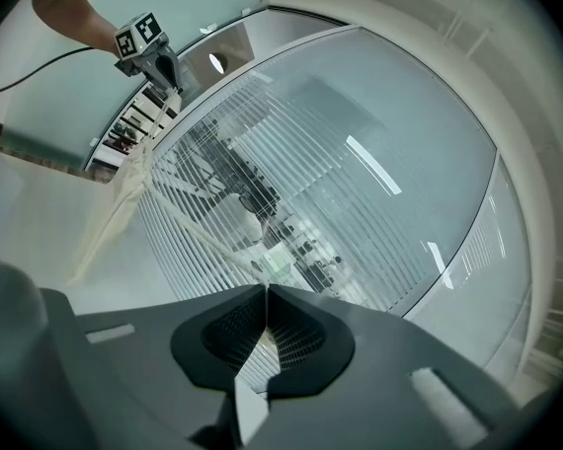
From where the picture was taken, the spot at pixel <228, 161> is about 48.4 centimeters away.
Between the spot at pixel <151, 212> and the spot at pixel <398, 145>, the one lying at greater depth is the spot at pixel <151, 212>.
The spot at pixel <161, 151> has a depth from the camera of 50.4 centimeters.
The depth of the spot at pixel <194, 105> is 43.9 centimeters.
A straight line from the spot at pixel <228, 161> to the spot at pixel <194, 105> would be 31.1 centimeters long.
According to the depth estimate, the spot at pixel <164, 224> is 48.8 centimeters from the camera.
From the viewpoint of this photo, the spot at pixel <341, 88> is 44.3 centimeters away.
